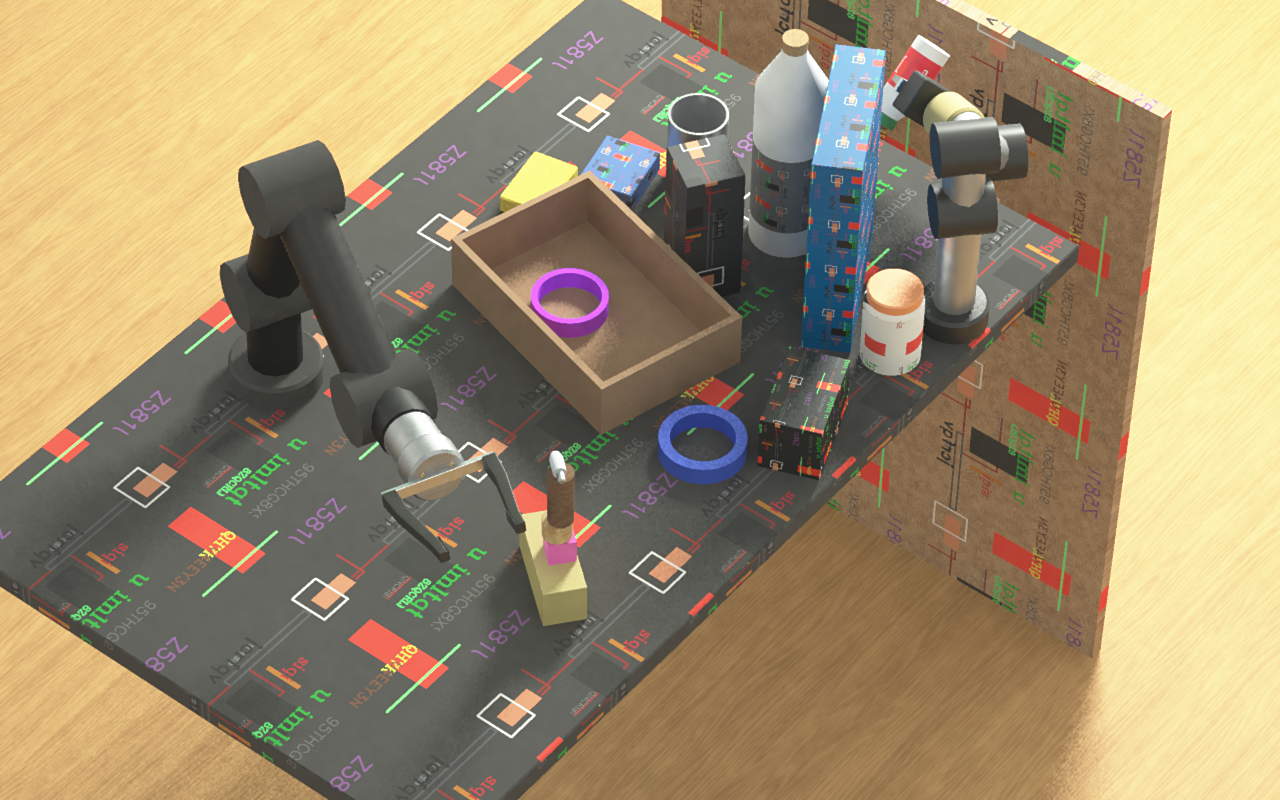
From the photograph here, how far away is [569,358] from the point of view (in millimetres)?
5383

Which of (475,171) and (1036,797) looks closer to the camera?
(475,171)

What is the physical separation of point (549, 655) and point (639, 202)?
724mm

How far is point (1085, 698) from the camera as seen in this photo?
6.295m

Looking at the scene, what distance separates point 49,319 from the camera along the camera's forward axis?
22.161 ft

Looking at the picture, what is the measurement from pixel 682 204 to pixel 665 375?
202 millimetres

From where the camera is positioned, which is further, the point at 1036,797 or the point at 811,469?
the point at 1036,797

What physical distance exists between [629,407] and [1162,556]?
4.306 ft

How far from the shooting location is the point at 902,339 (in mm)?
5423

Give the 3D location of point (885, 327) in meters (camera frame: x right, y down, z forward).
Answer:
(0.282, -0.083, 5.410)

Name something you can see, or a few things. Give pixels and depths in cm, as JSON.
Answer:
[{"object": "box", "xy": [803, 413], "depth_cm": 532.1}]

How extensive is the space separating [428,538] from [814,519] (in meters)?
1.624

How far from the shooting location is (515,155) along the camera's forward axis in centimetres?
572.0

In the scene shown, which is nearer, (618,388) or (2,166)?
(618,388)

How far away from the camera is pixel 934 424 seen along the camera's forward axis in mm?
6266

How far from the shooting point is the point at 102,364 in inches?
263.56

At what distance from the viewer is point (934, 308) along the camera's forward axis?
18.048 feet

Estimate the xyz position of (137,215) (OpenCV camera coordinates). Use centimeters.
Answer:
(-73.7, -27.1, 690.5)
